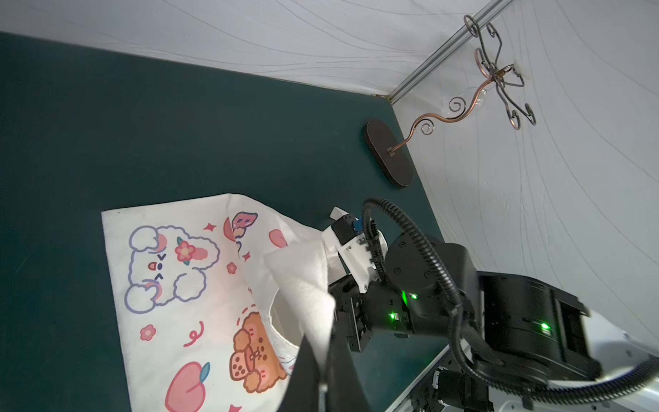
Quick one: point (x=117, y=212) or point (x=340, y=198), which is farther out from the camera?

point (x=340, y=198)

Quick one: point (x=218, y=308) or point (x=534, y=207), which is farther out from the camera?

point (x=534, y=207)

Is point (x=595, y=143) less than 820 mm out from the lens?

yes

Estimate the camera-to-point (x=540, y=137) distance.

~604 mm

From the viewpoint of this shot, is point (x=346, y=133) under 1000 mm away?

yes

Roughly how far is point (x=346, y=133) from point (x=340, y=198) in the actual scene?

~195 mm

